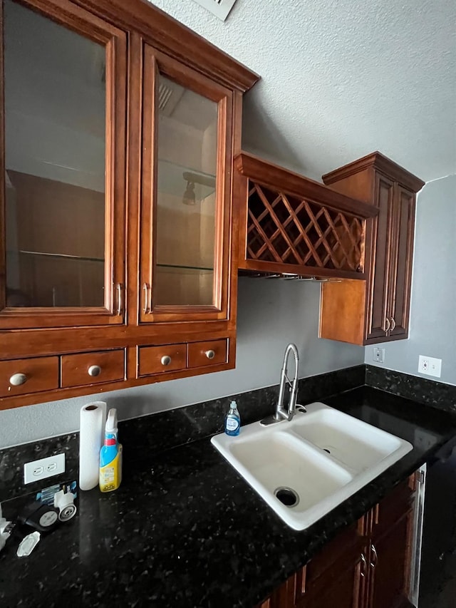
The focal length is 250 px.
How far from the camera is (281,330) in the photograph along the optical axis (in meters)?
1.46

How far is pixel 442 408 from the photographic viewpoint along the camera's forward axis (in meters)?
1.56

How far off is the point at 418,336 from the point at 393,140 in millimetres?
1197

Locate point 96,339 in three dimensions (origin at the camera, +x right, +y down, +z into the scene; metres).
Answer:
(-0.34, 0.09, 0.65)

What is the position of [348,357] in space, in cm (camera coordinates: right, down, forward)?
(88, 39, 182)

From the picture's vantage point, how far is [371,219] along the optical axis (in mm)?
1319

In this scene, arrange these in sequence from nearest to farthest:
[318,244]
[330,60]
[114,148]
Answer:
[114,148], [330,60], [318,244]

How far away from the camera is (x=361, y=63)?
782mm

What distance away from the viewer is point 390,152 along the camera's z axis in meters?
1.27

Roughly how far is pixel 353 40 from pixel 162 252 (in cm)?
82

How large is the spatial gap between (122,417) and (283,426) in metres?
0.79

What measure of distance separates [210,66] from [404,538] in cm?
199

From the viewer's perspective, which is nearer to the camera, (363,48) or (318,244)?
(363,48)

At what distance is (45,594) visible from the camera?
1.89 feet

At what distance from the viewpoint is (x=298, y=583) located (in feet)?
2.43

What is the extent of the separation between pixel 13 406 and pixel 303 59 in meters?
1.24

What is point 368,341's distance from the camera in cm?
141

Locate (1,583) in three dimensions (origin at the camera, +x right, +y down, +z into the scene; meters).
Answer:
(-0.54, 0.67, 0.60)

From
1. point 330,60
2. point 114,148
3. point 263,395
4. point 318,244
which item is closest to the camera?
point 114,148

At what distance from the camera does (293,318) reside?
1490mm

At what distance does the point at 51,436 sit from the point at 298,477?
101 cm

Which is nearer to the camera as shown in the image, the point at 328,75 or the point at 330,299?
the point at 328,75

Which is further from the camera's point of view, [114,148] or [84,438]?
[84,438]
